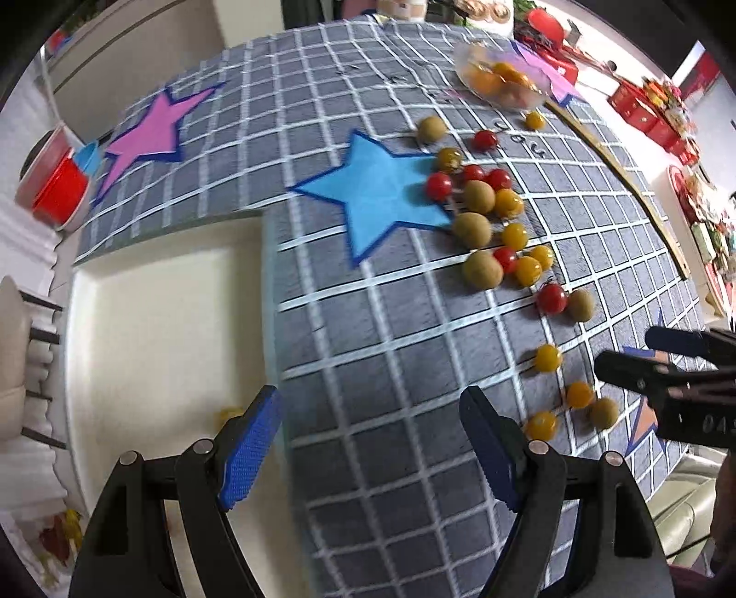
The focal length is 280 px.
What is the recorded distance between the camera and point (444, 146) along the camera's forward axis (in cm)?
21.9

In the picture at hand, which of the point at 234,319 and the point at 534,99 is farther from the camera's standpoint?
the point at 534,99

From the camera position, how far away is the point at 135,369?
161 millimetres

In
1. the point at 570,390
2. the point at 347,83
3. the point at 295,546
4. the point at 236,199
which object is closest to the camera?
the point at 295,546

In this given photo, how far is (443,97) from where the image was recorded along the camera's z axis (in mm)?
239

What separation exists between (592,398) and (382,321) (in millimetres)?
167

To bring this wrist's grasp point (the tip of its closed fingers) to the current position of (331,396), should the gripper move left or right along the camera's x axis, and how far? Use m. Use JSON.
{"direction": "left", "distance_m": 0.023}

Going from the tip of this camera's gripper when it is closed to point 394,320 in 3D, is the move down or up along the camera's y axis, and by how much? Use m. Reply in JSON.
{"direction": "up", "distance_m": 0.030}

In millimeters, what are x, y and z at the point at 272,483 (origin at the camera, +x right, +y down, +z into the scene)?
(-63, 109, 150)

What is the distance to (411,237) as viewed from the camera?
19.4 centimetres

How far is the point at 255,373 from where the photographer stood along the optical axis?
16.7 cm

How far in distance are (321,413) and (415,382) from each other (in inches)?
2.41

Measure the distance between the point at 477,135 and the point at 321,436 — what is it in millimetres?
274

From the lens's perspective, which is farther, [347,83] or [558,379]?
[347,83]

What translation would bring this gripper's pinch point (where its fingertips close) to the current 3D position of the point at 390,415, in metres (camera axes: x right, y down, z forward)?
(0.012, 0.028, 0.035)

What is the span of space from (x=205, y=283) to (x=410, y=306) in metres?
0.146

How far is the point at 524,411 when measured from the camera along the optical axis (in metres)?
0.168

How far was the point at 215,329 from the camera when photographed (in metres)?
0.172

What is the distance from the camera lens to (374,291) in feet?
0.604

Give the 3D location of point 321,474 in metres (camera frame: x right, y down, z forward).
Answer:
(-0.030, 0.100, 0.155)

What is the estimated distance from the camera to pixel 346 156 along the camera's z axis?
211 millimetres

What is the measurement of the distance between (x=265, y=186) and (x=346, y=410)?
0.589ft

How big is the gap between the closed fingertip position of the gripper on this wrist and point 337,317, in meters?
0.062

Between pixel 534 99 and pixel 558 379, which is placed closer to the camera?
pixel 558 379

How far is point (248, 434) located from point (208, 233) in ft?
0.490

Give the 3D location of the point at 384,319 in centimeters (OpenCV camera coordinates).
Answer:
(0.9, 0.4, 18.0)

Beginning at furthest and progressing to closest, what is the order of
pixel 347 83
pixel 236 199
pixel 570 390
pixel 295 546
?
pixel 347 83, pixel 236 199, pixel 570 390, pixel 295 546
